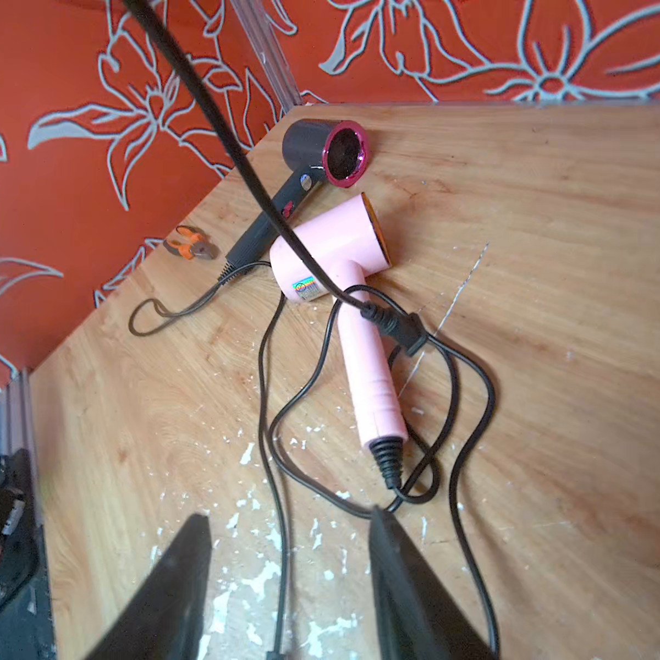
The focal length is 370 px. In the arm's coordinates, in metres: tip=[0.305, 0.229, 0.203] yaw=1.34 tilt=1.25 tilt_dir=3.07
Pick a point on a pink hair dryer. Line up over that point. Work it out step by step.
Pink hair dryer: pixel (324, 246)
Spot straight below the gripper: (431, 621)
Offset right in the image: about -0.023 m
Offset up in the image: about 0.267 m
Image right, in the arm's axes = (cos(yaw), sin(yaw)) = (cos(1.34), sin(1.34)) = (0.229, 0.973)
Image up, in the arm's axes = (-sin(yaw), cos(yaw)) = (-0.973, 0.229)
Move = offset right * image right + offset up * image up = -0.023 * (0.229, 0.973) + 0.267 * (-0.973, 0.229) = (-0.265, 0.039) m
Target = tip + move = (0.305, 0.229) + (-0.265, 0.039) = (0.040, 0.268) m
Length of the move = sqrt((-0.265)^2 + 0.039^2) = 0.268 m
Lined up to begin with (within 0.02 m)? 0.268 >= 0.02, so no
